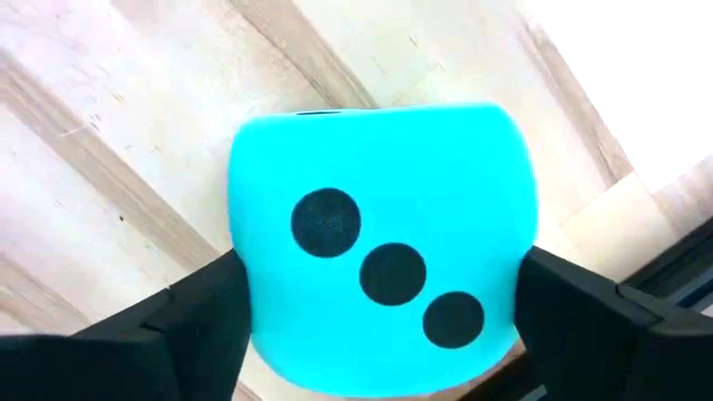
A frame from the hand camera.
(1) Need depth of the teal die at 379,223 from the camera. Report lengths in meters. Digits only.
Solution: 0.087
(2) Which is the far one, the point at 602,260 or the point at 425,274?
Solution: point at 602,260
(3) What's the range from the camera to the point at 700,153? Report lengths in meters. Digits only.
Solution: 0.168
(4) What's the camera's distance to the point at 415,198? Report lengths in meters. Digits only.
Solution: 0.086
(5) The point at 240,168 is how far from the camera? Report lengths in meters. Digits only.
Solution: 0.086
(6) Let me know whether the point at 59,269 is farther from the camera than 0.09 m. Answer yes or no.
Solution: yes
